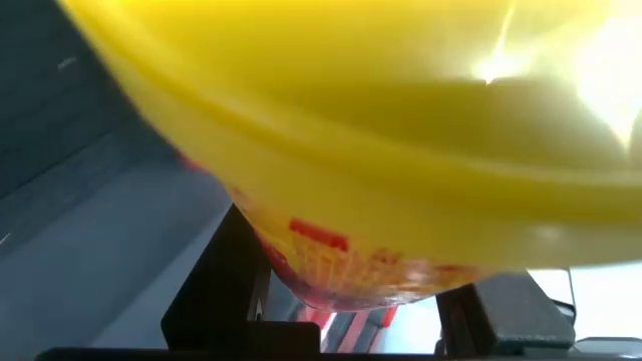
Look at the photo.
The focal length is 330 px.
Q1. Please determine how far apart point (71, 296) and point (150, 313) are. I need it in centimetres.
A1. approx 7.1 centimetres

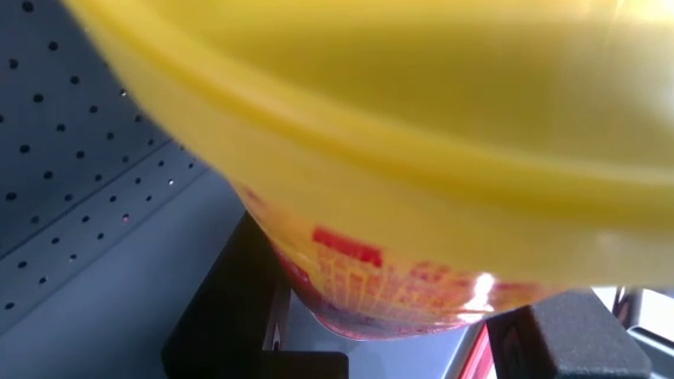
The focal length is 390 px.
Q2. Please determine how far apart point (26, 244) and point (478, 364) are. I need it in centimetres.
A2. approx 32.4 centimetres

